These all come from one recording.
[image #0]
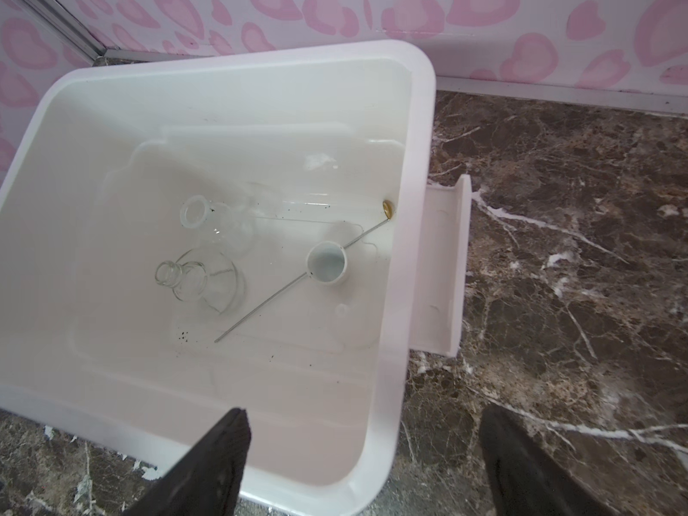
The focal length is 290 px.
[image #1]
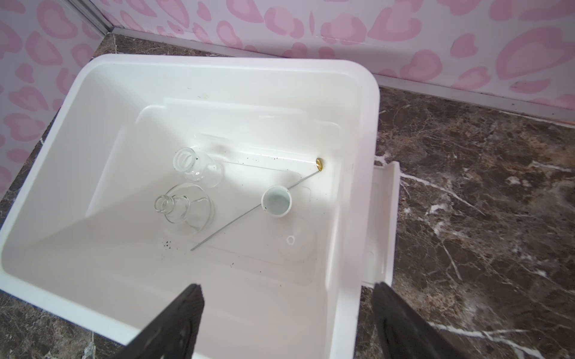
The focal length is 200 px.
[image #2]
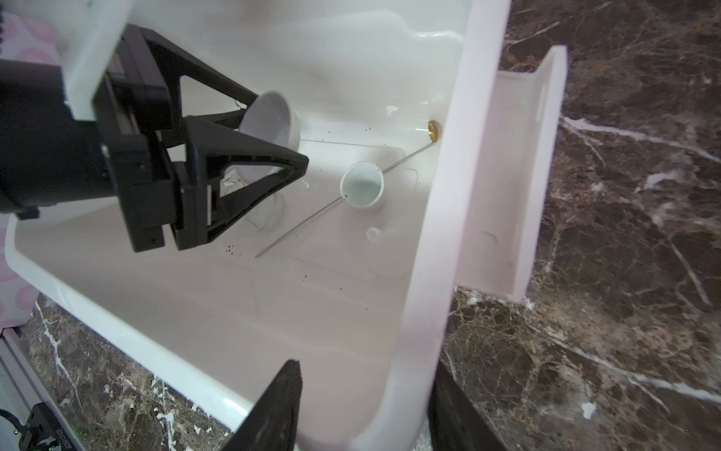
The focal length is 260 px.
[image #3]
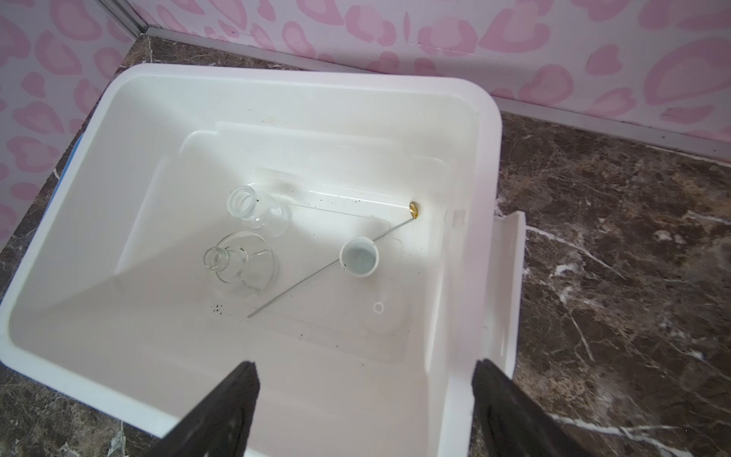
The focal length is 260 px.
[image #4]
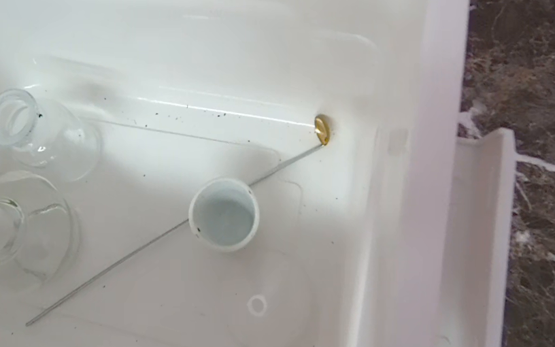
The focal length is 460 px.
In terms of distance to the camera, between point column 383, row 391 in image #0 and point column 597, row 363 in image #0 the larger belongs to point column 597, row 363 in image #0.
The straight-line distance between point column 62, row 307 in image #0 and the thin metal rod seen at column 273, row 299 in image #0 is 17.8 centimetres.
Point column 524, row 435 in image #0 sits 7.5 centimetres from the camera.
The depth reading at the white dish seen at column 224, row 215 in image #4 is 29.4 centimetres.
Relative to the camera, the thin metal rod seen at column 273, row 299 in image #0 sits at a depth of 34.2 centimetres.
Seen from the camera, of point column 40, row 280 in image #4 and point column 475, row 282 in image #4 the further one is point column 40, row 280 in image #4.
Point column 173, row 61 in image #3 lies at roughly 48.2 centimetres from the camera.
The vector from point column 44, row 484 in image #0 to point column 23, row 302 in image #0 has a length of 29.2 centimetres.
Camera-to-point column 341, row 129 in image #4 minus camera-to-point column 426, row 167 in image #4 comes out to 18.0 centimetres.
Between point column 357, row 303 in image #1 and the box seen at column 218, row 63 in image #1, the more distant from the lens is the box seen at column 218, row 63 in image #1.
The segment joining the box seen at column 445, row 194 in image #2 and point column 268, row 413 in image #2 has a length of 7.9 centimetres.
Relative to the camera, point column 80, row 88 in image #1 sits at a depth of 22.3 centimetres.
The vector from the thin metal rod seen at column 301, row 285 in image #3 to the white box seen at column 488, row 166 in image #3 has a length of 25.5 centimetres.
